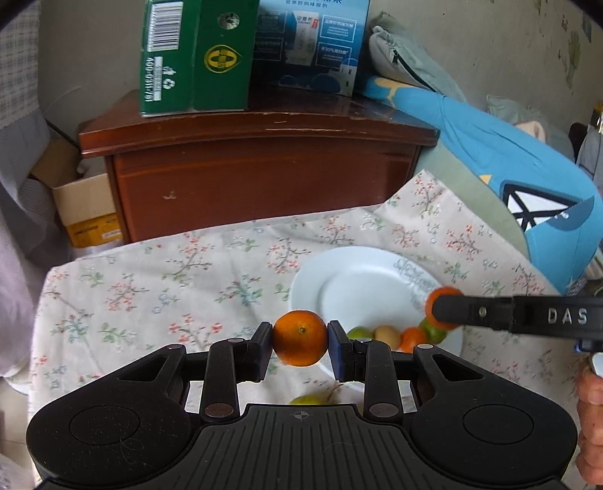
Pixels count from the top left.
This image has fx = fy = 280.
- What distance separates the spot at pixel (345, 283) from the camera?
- About 335 millimeters.
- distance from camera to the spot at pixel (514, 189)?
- About 289 millimeters.
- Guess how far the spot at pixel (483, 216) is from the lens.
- About 347 millimeters.
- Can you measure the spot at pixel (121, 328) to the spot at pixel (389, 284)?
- About 318 millimeters.
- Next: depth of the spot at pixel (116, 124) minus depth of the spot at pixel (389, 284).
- About -124 millimeters.
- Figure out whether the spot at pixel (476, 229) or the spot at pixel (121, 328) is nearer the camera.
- The spot at pixel (121, 328).
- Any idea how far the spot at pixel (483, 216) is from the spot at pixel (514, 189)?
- About 69 millimeters.
